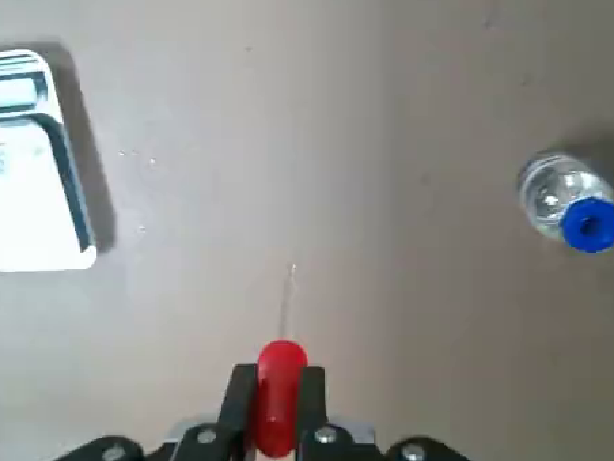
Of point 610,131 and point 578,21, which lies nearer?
point 578,21

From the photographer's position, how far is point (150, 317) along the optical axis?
1.797ft

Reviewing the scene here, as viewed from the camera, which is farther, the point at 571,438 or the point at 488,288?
the point at 571,438

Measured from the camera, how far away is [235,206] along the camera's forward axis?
1.592ft

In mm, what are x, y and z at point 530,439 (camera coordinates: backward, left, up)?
(-534, -225, -210)

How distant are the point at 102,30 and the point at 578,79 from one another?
15.43 inches

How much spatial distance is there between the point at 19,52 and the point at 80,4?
6.7 cm

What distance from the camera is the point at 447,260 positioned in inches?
18.70

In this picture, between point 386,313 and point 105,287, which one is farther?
point 105,287

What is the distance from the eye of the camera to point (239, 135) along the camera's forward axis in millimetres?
459

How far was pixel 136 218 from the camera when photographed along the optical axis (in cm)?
50.5

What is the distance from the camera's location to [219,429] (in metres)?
0.114

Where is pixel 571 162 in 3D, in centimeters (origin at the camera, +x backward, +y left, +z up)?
(-40.8, -20.8, 5.3)

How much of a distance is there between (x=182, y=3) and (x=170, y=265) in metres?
0.243

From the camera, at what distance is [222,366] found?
1.830 ft

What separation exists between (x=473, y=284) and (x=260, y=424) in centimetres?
38.1

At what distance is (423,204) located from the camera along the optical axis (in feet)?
1.504
